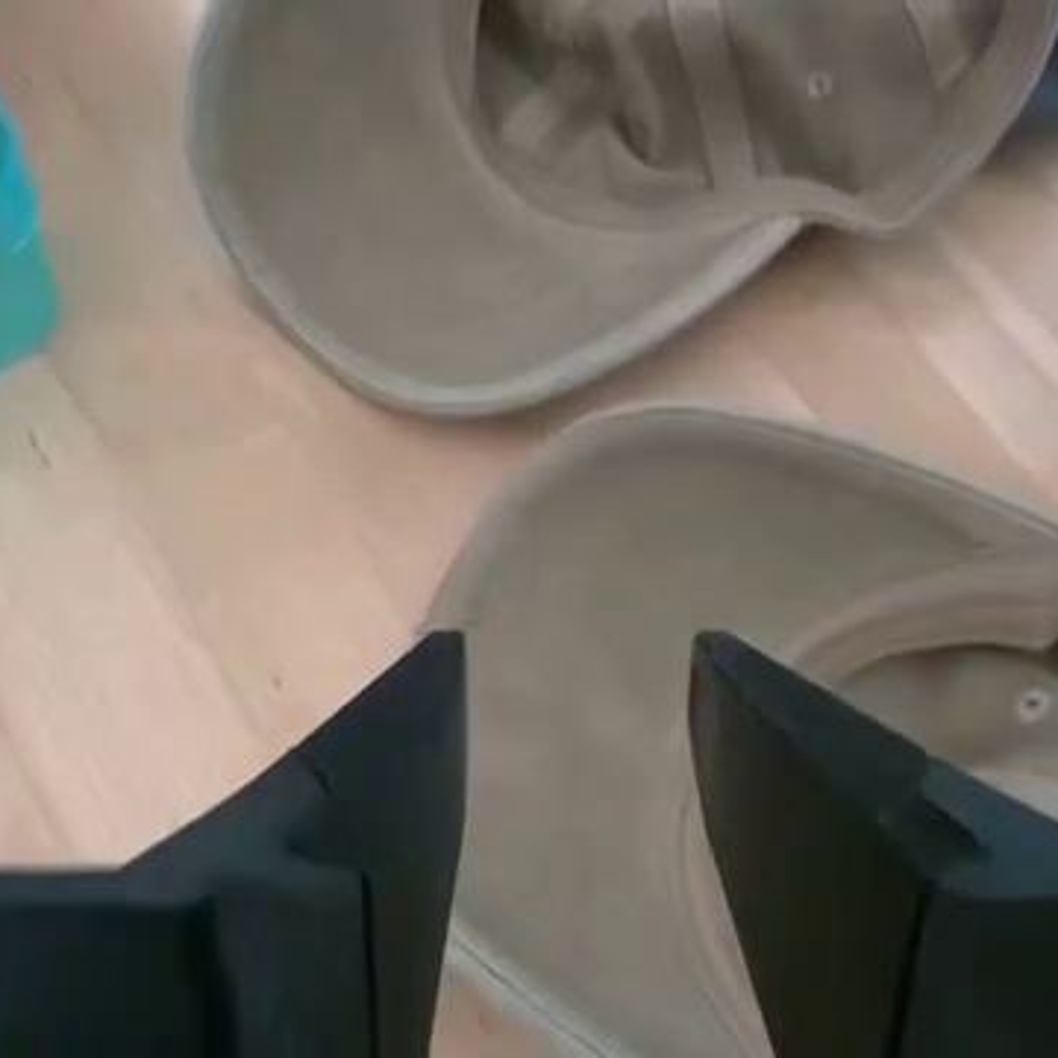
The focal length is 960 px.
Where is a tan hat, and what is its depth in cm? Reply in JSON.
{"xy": [506, 177], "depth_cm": 30.8}
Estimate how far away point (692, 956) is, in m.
0.222
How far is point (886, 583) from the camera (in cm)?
23.9
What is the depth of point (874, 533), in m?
0.235
